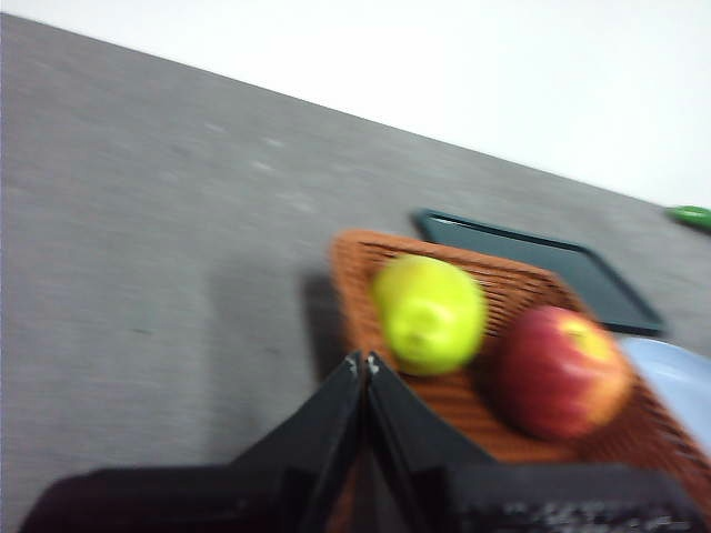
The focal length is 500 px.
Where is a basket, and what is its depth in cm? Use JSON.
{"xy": [646, 438], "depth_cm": 29.5}
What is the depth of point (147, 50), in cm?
68.1
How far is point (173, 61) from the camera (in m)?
0.683
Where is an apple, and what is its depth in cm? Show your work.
Location: (430, 304)
Endpoints: (416, 255), (451, 370)
Size in pixels = √((451 - 416)² + (370 - 255)²) = 120 px
Real size ≈ 6.9 cm
Distance = focal length · real size / size in pixels = 500 · 6.9 / 120 = 28.8 cm
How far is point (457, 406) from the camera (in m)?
0.308
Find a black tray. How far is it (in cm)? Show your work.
Location: (611, 297)
Endpoints: (446, 213), (662, 320)
Size in pixels = √((662 - 446)² + (320 - 213)²) = 241 px
Real size ≈ 26.4 cm
Distance = focal length · real size / size in pixels = 500 · 26.4 / 241 = 54.8 cm
